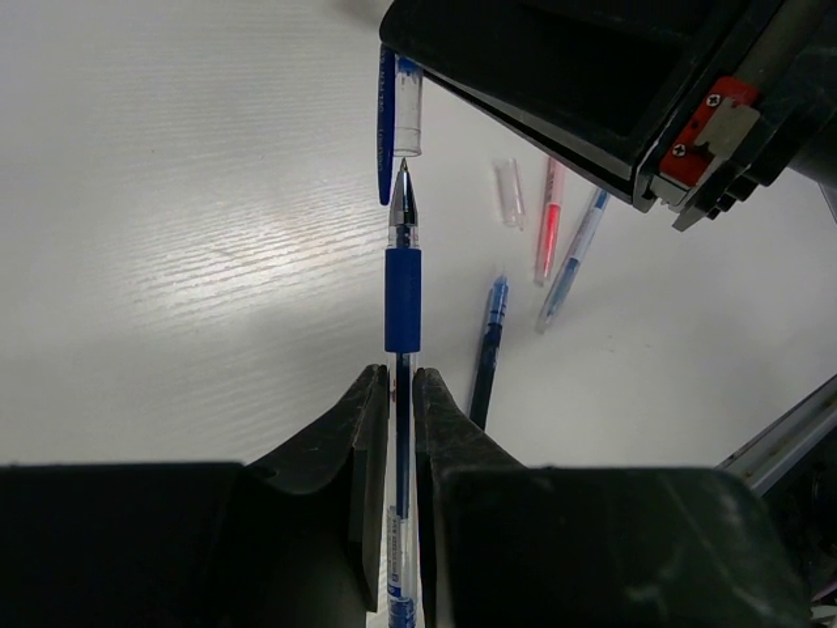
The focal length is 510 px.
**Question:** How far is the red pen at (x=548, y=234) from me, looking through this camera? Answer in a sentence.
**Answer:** The range from the camera to the red pen at (x=548, y=234) is 0.329 m.

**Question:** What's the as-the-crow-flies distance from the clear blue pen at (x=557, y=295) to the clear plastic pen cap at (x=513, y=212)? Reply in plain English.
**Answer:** Straight-line distance, the clear blue pen at (x=557, y=295) to the clear plastic pen cap at (x=513, y=212): 0.060 m.

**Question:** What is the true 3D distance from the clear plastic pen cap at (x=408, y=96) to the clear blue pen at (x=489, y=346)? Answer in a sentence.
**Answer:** distance from the clear plastic pen cap at (x=408, y=96) to the clear blue pen at (x=489, y=346) is roughly 0.168 m

